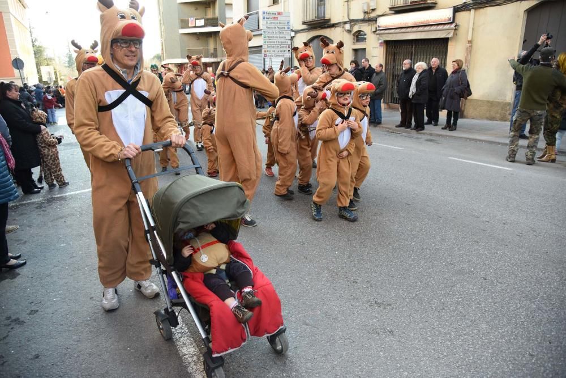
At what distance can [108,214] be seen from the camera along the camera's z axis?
10.4 ft

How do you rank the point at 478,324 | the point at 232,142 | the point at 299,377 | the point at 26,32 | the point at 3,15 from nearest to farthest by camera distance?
the point at 299,377
the point at 478,324
the point at 232,142
the point at 3,15
the point at 26,32

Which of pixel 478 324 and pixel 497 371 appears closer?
pixel 497 371

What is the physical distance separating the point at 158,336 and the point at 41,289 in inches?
58.8

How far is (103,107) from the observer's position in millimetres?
3094

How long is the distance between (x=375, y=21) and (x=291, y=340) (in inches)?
666

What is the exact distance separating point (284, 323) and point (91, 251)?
259 centimetres

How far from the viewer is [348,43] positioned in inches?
751

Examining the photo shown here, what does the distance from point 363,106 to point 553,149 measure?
5107 millimetres

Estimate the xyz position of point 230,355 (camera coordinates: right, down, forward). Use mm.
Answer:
(-360, 1142, 2822)

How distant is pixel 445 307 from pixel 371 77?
38.5ft

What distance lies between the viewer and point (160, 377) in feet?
8.66

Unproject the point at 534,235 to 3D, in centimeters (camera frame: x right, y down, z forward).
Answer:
(283, 52, 462)

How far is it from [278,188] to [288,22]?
37.4ft

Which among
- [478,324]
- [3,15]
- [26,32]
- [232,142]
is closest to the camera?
[478,324]

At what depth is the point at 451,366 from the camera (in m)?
2.66

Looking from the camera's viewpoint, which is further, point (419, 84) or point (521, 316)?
point (419, 84)

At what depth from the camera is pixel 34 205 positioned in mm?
6289

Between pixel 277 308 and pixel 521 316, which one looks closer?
pixel 277 308

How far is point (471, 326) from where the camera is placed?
3.07 m

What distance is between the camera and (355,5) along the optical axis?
18.1m

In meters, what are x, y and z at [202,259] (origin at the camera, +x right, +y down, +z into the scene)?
(-0.52, 0.46, 2.68)

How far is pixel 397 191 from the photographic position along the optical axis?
6.33 meters
